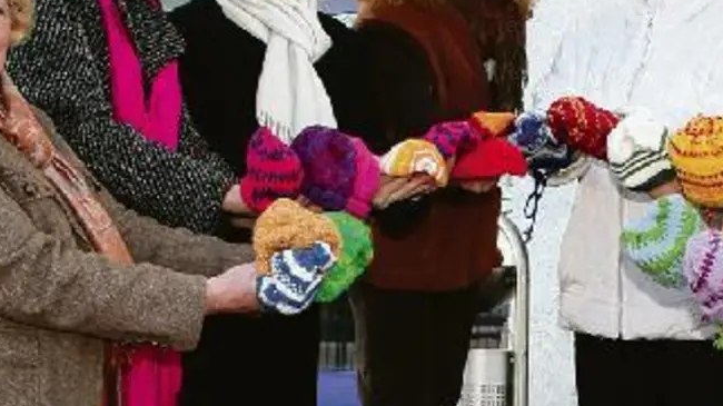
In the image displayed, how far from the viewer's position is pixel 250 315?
132 inches

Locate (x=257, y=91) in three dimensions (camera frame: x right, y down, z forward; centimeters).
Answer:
(-20, -21, 337)

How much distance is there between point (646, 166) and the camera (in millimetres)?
2886

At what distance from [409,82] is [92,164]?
937 mm

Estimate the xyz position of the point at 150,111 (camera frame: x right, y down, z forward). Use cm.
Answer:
(-36, -16, 308)

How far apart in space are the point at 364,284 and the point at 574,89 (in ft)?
2.06

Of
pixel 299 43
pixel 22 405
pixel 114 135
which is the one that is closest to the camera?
pixel 22 405

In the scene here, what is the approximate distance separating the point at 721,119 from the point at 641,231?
1.68 ft

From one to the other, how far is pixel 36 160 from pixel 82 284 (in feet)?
0.75

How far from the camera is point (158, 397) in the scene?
8.65 ft

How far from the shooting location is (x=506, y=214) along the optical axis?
5638 mm

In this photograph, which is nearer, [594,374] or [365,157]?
[365,157]

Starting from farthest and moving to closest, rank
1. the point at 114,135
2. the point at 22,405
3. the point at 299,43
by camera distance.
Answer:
1. the point at 299,43
2. the point at 114,135
3. the point at 22,405

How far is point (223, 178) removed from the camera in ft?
10.0

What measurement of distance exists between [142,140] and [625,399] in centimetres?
112

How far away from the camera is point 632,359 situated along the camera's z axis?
3.42 metres

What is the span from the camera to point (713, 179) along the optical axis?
2417 millimetres

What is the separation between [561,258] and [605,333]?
193 millimetres

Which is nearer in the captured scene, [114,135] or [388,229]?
[114,135]

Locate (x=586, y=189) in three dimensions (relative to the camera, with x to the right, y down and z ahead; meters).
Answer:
(0.45, -0.03, 3.52)

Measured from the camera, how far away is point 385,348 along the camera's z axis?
3.77m

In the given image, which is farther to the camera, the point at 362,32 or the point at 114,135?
the point at 362,32

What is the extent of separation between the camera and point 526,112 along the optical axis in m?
3.29
